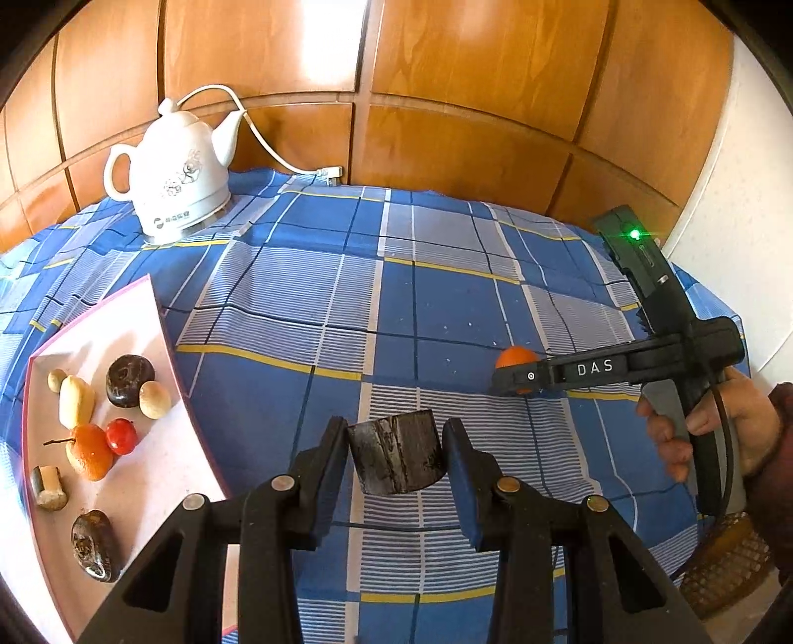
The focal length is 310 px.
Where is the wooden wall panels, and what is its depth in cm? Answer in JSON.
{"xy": [471, 99], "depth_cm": 35.6}
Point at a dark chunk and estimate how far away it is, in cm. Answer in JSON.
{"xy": [395, 457], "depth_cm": 10.1}
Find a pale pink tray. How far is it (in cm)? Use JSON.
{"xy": [164, 466], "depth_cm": 14.9}
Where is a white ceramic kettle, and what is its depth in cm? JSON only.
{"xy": [174, 186], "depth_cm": 26.3}
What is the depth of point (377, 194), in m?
0.43
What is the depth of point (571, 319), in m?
0.31
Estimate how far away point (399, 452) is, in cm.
10.1
